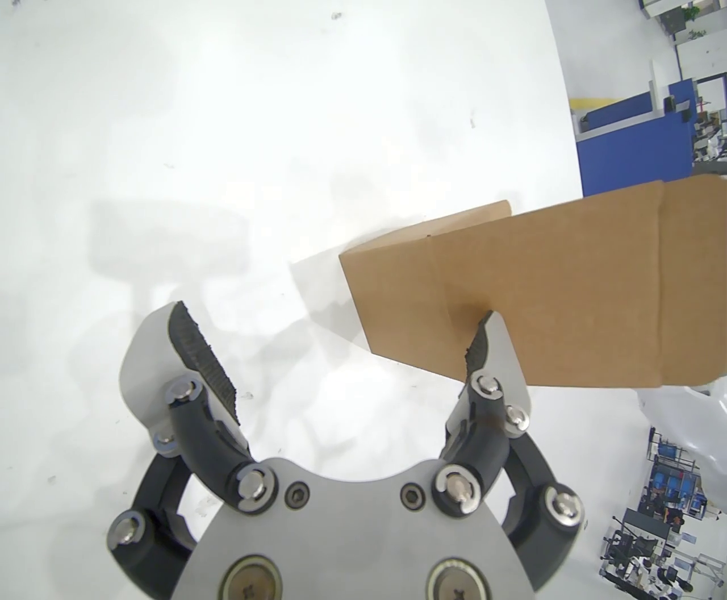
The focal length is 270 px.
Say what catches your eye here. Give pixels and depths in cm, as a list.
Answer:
- carton [539, 307]: 11.1 cm
- bare desk [283, 113]: 16.2 cm

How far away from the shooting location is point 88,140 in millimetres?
113

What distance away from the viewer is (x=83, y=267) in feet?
0.380

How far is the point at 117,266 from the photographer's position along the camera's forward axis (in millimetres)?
123

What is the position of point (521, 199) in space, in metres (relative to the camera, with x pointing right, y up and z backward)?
(0.208, 0.132, -0.329)

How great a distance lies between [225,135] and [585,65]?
371.6 centimetres

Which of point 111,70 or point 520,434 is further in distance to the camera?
point 111,70

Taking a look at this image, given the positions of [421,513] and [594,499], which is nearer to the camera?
[421,513]

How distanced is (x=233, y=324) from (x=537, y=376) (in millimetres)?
159

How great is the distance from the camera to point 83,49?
0.107 meters

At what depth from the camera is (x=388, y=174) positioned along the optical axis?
0.690ft

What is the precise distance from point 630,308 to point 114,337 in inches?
8.51

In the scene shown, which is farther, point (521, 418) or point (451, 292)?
point (451, 292)

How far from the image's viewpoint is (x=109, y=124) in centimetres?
11.6

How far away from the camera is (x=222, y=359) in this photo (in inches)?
5.98

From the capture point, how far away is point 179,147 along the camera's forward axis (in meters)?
0.133

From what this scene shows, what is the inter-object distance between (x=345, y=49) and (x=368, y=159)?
0.251 feet

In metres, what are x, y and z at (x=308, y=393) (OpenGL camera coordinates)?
(-0.031, -0.059, -0.184)
